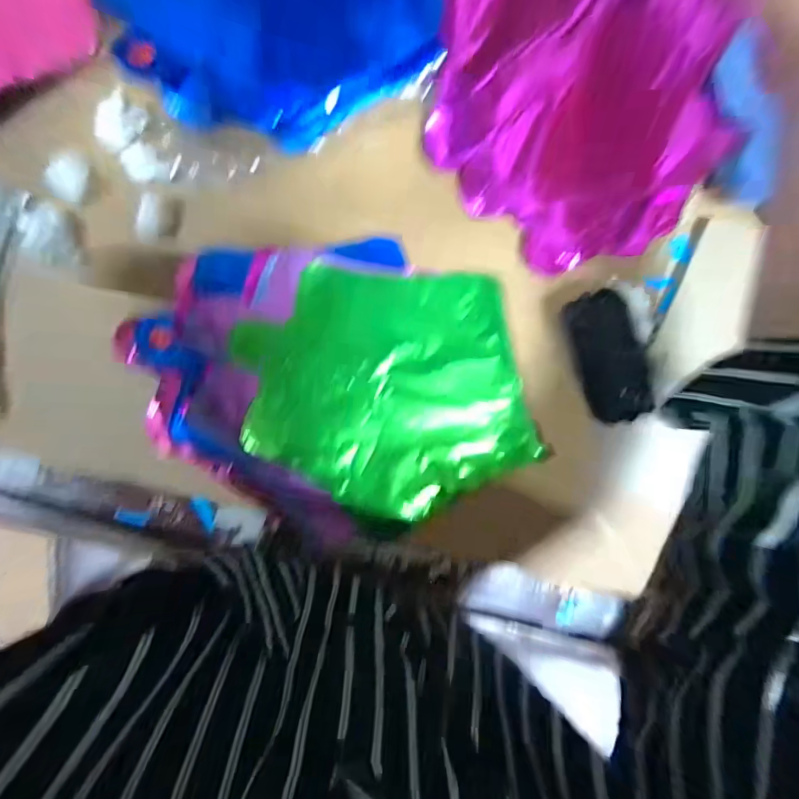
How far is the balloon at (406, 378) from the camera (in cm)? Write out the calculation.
Opposite edges: (239, 440), (543, 442)
Physical span ≈ 25.9 cm
Span in pixels = √((543 - 239)² + (442 - 440)²) = 304 px
Focal length ≈ 400 px
Distance = focal length · physical span / span in pixels = 400 · 25.9 / 304 = 34.1 cm
